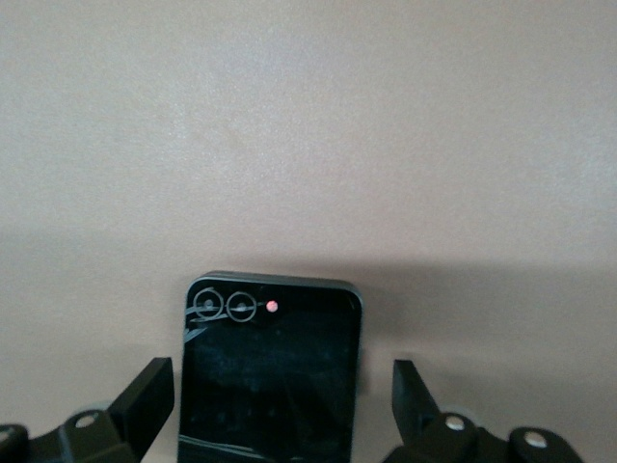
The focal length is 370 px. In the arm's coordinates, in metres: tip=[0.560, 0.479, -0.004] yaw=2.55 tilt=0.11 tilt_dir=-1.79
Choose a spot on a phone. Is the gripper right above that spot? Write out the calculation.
Phone: at (273, 341)
Going straight down, the gripper lands at: (286, 368)
Gap right in the picture ≈ -0.003 m
Gap up in the picture ≈ 0.017 m
Picture right, in the arm's axes = (cos(yaw), sin(yaw)) = (cos(2.55), sin(2.55)) = (-0.830, 0.558)
Picture up, in the arm's axes = (-sin(yaw), cos(yaw)) = (-0.558, -0.830)
Move = gap right × picture right + gap up × picture up = -0.003 × (-0.830, 0.558) + 0.017 × (-0.558, -0.830) = (-0.007, -0.016) m
Goal = tip + move = (0.560, 0.479) + (-0.007, -0.016) = (0.553, 0.463) m
Distance to move = √((-0.007)² + (-0.016)²) = 0.017 m
Lined up (within 0.02 m)? 0.017 < 0.02, so yes
